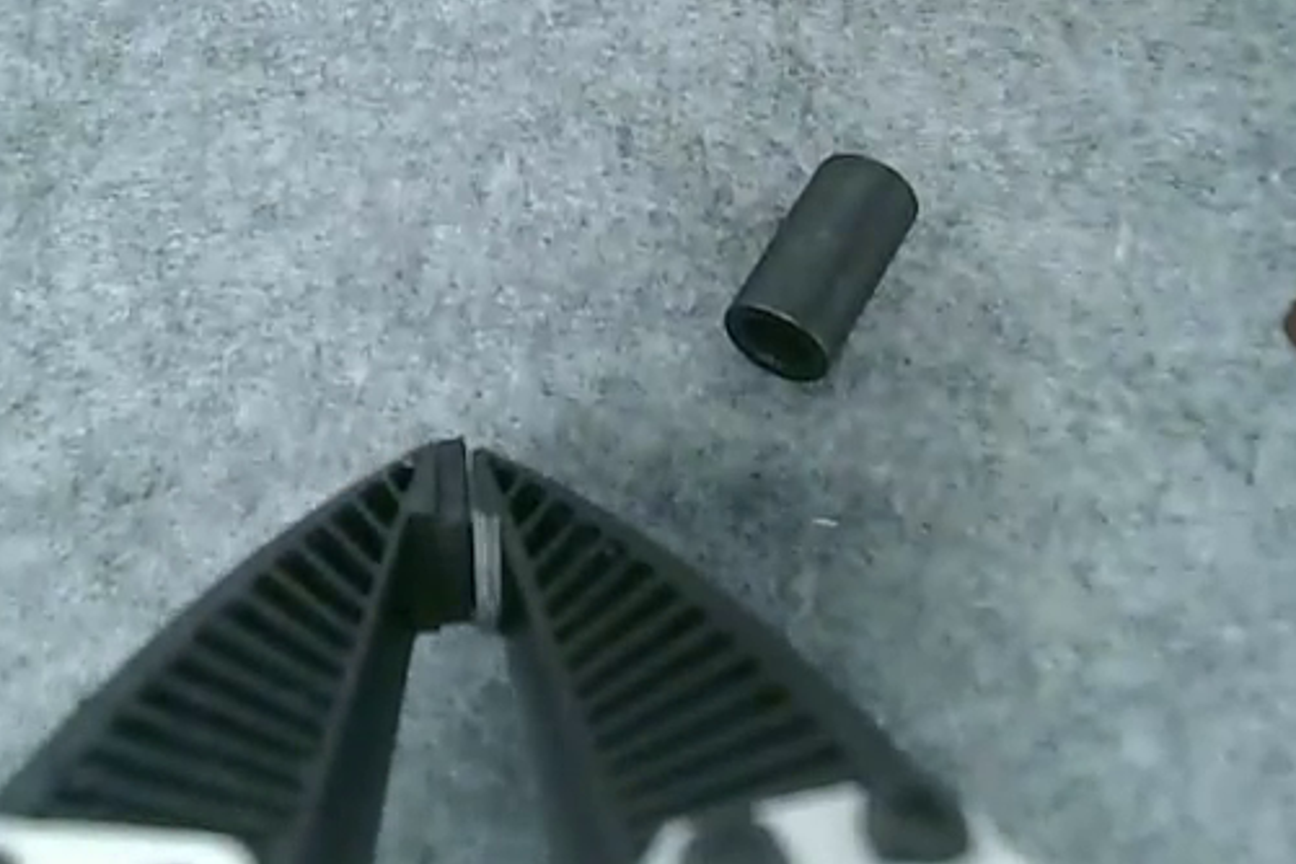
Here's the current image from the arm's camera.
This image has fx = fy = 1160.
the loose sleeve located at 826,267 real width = 17 mm.
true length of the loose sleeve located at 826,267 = 38 mm.
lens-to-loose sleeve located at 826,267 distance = 178 mm.
